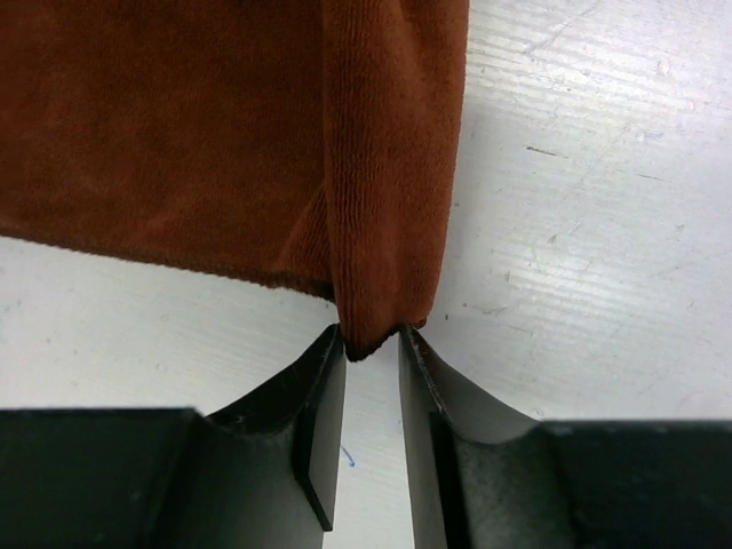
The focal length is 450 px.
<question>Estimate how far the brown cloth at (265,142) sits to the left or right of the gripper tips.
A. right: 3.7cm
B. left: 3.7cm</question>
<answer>B.</answer>
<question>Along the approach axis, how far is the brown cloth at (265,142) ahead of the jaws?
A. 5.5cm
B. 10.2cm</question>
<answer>A.</answer>
